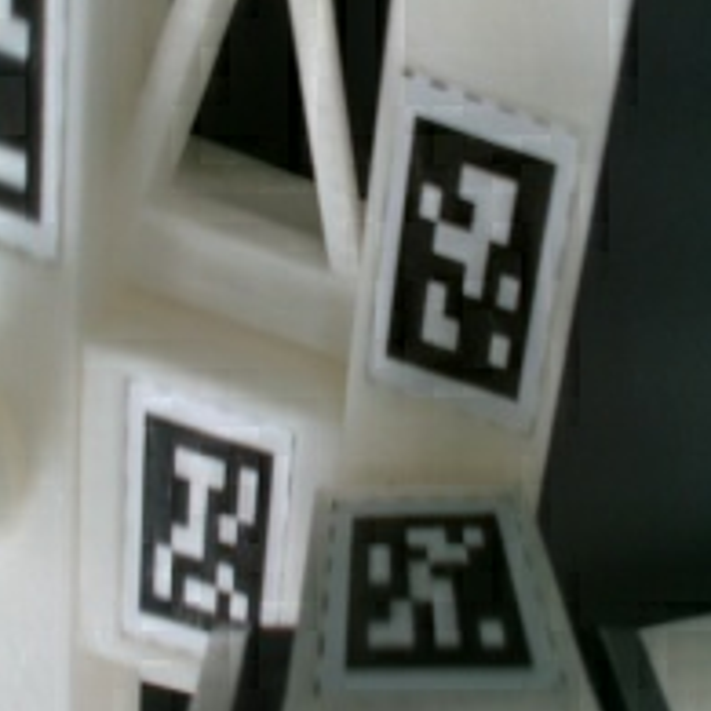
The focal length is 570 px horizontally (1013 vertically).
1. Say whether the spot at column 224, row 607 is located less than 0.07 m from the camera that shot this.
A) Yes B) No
B) No
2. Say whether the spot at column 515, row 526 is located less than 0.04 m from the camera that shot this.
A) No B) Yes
A) No
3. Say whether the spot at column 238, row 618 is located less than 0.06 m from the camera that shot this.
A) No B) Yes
A) No
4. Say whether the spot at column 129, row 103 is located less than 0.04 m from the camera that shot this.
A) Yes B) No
B) No
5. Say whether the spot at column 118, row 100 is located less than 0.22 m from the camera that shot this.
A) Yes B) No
A) Yes
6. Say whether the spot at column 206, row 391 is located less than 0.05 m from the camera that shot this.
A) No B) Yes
A) No
